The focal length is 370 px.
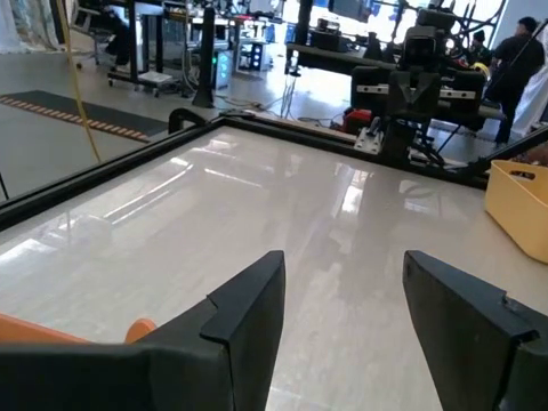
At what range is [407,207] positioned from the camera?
1.809ft

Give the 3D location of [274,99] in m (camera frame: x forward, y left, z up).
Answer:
(3.673, -0.013, 1.040)

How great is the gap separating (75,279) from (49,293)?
2.3cm

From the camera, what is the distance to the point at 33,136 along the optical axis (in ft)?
8.591

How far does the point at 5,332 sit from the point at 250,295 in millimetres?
213

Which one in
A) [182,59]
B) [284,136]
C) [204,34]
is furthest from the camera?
[182,59]

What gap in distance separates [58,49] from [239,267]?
526.7cm

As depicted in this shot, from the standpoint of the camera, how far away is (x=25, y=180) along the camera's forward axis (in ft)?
6.824

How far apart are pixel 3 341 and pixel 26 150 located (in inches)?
102.36

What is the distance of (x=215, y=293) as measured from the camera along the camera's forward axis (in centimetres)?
8.0

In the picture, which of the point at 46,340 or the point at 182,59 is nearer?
the point at 46,340

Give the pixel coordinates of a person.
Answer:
[512,46]

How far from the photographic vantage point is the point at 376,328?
12.53 inches

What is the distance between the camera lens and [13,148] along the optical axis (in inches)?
94.26

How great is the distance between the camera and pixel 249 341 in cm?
7.1

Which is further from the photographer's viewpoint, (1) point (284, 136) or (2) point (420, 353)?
(1) point (284, 136)

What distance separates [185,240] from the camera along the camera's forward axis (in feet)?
1.332

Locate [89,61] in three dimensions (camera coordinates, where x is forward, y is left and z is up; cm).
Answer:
(453.0, 213.0, 168.0)
